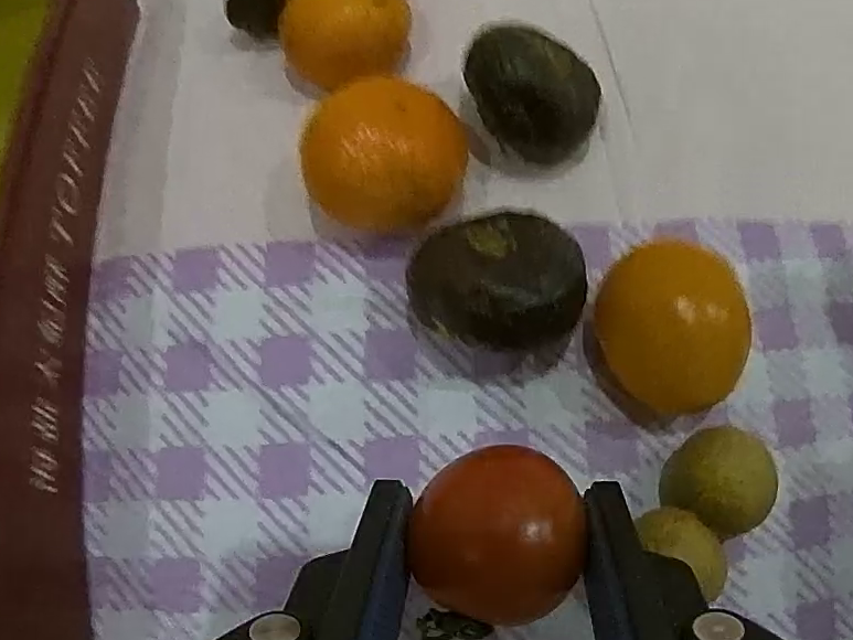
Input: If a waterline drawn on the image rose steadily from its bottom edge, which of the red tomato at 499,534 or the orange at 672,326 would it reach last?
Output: the orange
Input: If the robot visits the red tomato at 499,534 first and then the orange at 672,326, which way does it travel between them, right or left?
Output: right
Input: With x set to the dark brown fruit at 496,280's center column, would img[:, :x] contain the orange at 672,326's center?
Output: no
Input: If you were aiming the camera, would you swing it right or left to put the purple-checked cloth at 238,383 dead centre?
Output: left
